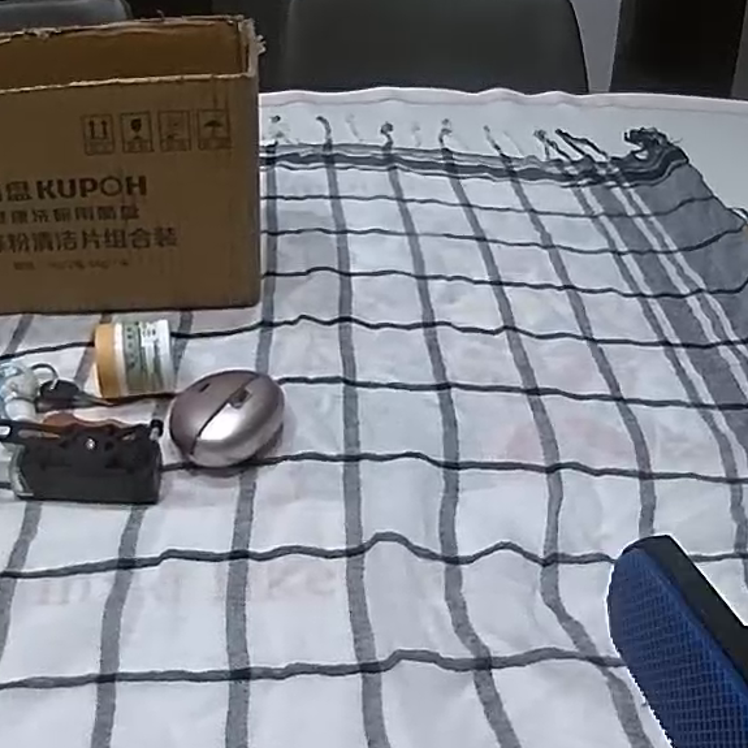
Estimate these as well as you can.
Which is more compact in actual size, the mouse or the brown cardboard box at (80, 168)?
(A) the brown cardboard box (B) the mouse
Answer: B
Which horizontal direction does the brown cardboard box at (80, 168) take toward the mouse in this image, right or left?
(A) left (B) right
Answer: B
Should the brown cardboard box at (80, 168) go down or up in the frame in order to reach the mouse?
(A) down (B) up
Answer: A
